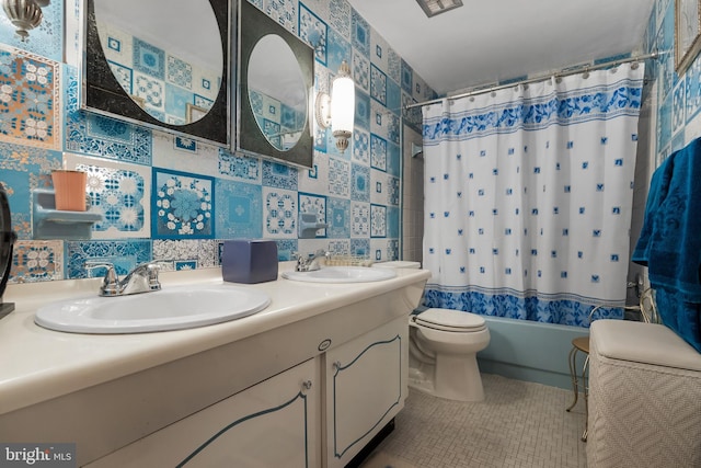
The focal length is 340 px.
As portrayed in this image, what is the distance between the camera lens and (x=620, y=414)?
941 millimetres

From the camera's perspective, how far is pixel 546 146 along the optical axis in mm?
2184

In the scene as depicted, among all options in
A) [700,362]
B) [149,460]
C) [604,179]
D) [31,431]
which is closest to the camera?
[31,431]

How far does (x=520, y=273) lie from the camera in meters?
2.21

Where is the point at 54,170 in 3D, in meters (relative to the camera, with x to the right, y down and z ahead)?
(-0.73, -0.16, 0.82)

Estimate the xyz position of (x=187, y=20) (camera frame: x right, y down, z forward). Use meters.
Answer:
(-0.55, -0.72, 1.13)

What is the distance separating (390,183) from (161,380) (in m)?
2.08

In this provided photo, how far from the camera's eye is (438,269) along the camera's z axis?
2510 millimetres

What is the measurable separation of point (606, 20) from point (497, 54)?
0.64 m

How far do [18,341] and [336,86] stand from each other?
156cm

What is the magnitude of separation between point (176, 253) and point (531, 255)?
216cm

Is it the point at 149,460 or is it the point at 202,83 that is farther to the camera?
the point at 202,83

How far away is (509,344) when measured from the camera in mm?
2164

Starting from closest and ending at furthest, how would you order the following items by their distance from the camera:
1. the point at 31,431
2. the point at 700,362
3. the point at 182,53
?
the point at 31,431 < the point at 700,362 < the point at 182,53

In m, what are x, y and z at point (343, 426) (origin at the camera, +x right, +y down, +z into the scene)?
(-0.02, 0.64, 1.12)

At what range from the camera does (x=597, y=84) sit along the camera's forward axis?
2047 mm

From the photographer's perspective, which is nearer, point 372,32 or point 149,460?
point 149,460

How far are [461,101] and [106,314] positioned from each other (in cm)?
245

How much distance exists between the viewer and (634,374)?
938mm

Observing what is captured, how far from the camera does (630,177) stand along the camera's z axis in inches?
77.2

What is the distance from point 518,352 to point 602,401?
4.05 feet

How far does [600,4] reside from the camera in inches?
76.7

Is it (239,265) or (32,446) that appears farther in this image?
(239,265)
